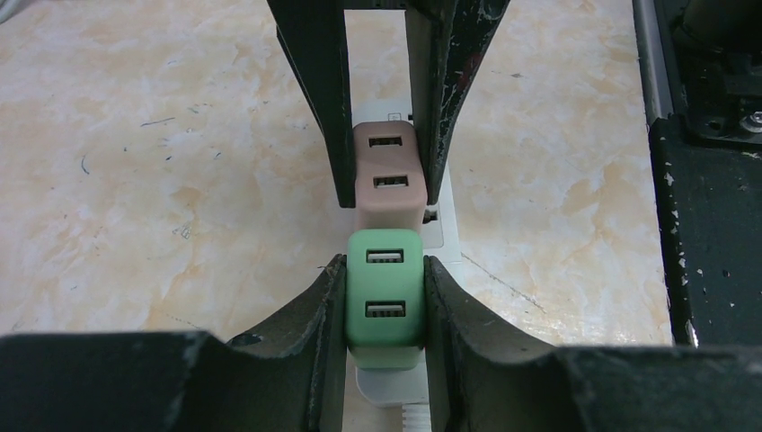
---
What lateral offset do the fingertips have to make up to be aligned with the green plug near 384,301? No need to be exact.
1 millimeter left
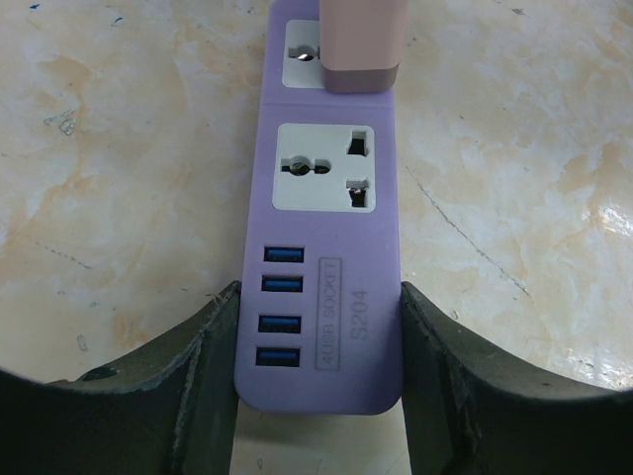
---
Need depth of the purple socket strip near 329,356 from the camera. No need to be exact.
123 millimeters
